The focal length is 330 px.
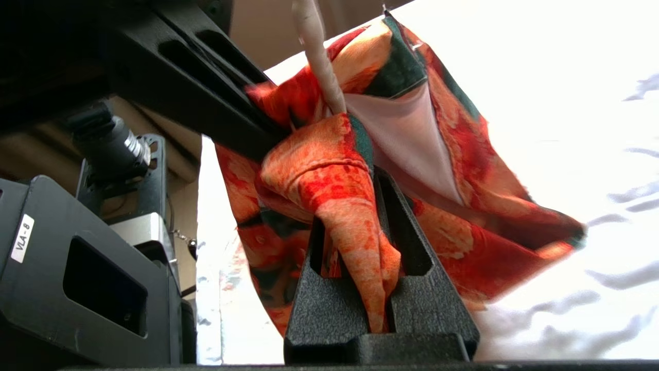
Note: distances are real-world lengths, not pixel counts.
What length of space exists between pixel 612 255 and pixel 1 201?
53.9cm

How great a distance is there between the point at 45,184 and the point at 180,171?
1303 millimetres

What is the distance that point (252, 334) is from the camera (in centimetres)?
41.2

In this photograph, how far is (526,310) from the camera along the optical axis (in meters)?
0.323

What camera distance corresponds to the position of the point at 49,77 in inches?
3.99

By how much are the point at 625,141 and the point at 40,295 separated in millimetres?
599

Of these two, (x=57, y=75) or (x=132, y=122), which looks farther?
(x=132, y=122)

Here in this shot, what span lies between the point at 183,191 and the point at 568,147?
150.8 centimetres

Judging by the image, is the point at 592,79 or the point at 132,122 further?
the point at 132,122

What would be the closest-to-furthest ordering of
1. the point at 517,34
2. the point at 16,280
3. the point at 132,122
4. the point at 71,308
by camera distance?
the point at 16,280, the point at 71,308, the point at 517,34, the point at 132,122

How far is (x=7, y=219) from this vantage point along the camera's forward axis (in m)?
0.242

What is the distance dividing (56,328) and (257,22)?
1.400 meters

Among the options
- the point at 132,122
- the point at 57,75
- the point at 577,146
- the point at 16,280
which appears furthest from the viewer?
the point at 132,122

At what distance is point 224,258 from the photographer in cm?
49.8

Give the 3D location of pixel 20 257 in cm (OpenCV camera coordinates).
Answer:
(-22.8, 5.3, 24.0)

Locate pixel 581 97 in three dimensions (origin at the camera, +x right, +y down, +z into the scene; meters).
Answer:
(0.335, -0.118, 0.434)

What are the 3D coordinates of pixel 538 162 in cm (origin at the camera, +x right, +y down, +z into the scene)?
(25.9, -3.0, 40.5)

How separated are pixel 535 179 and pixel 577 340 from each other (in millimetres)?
180

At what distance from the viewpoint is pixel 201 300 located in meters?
0.484

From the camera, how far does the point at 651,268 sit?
309 mm

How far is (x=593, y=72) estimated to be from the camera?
44.8 cm

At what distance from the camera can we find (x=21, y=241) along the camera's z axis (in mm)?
245

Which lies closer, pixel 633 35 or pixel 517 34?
pixel 633 35
